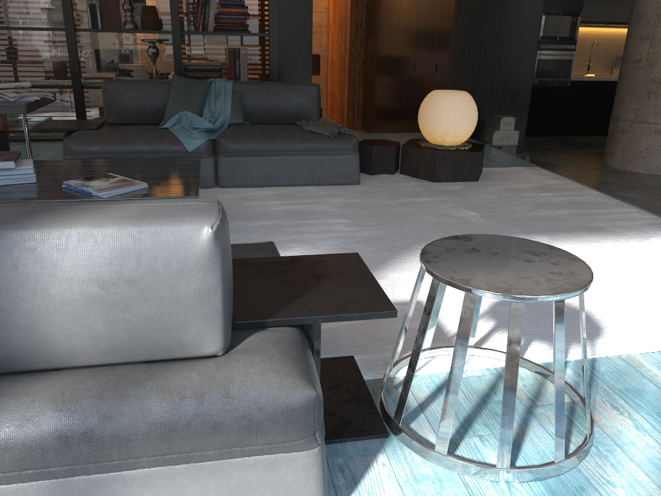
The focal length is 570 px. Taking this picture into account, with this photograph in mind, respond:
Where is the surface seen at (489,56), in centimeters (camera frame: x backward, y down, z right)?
(-617, -206, 171)

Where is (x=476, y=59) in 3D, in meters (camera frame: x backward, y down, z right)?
(-6.15, -2.03, 1.56)

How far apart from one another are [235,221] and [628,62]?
5.92 m

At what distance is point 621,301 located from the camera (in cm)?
243

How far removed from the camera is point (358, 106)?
976 centimetres

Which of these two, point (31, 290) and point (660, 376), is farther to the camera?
point (660, 376)

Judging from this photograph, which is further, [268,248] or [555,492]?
[268,248]

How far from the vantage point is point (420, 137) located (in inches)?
251

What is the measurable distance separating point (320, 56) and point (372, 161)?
24.2 ft

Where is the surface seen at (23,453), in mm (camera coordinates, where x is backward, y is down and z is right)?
(-1064, 381, -571)

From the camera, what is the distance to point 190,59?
6.12 metres

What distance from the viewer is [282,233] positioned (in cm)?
317

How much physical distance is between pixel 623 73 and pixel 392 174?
4307mm

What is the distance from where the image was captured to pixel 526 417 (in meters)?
1.68

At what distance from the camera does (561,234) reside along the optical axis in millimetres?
3262

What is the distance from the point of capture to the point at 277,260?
5.74 feet

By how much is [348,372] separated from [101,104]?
5.29 meters

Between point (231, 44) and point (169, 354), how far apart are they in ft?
18.1

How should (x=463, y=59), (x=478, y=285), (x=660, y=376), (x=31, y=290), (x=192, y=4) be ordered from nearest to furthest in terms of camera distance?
(x=31, y=290) < (x=478, y=285) < (x=660, y=376) < (x=192, y=4) < (x=463, y=59)

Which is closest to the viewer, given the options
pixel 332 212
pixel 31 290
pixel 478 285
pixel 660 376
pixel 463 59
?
pixel 31 290

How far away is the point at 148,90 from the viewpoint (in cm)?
429

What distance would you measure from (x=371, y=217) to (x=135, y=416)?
2.52m

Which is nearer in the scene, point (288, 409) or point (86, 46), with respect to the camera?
point (288, 409)
